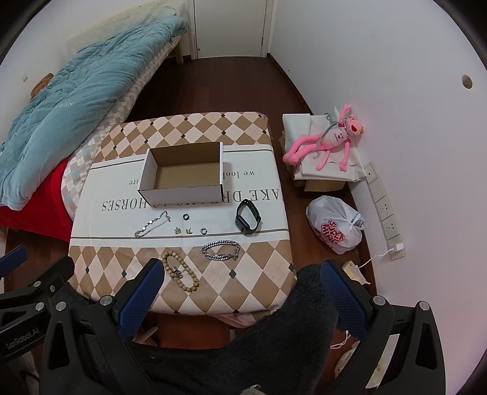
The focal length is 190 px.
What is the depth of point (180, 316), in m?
0.673
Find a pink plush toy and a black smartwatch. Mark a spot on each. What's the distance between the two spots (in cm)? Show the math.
Pink plush toy: pixel (349, 128), depth ~ 69.2 cm
Black smartwatch: pixel (242, 225), depth ~ 36.8 cm
Offset in the image plane ~ 61.9 cm
Depth offset = 69.2 - 36.8 = 32.4 cm
Straight-line distance = sqrt(offset in the image plane**2 + depth offset**2) = sqrt(61.9**2 + 32.4**2) = 69.9 cm
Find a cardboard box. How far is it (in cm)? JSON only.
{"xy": [185, 173], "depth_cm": 44.7}
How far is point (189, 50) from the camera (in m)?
1.598
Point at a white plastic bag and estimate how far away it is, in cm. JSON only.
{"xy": [335, 222], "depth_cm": 70.7}
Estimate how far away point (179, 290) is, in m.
0.330
